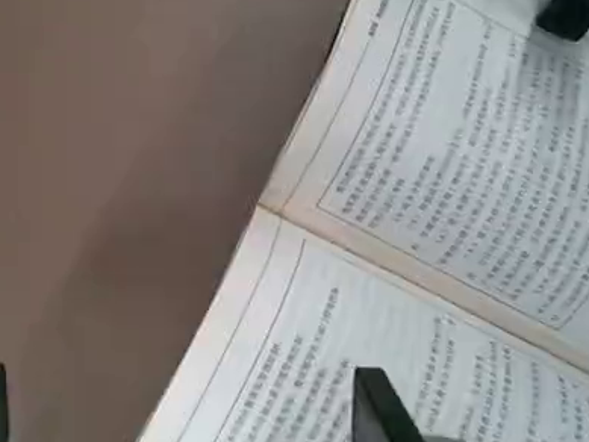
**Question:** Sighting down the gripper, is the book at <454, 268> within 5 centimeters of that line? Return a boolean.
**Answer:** false

